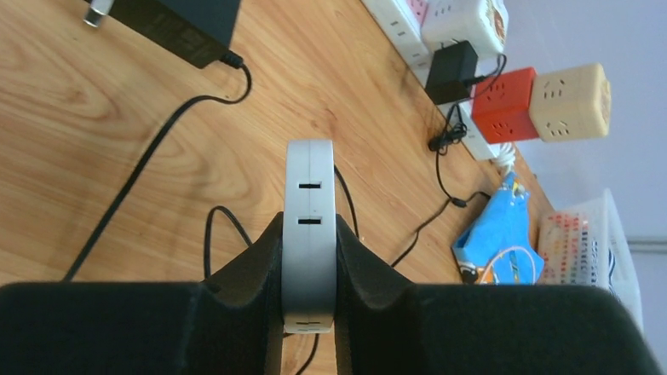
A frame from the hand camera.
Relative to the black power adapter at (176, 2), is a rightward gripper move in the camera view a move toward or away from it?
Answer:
away from
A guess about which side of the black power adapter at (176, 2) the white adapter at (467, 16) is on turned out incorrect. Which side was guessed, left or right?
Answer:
left
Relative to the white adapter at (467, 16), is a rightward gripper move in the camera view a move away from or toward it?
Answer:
toward
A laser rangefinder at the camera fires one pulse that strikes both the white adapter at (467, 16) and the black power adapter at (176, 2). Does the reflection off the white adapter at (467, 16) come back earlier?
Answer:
no
